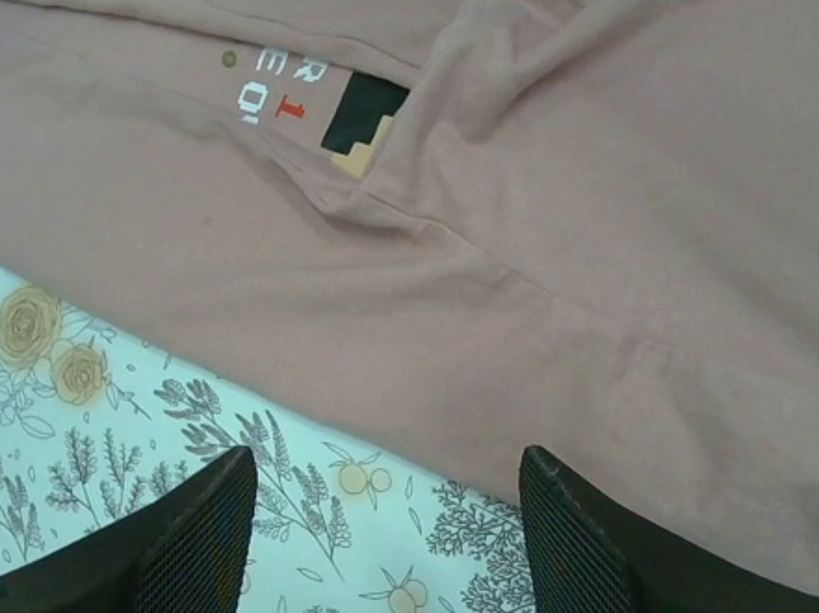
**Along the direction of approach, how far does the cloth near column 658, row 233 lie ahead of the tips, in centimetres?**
11.6 centimetres.

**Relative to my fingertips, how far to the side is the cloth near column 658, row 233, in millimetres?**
92 millimetres right.

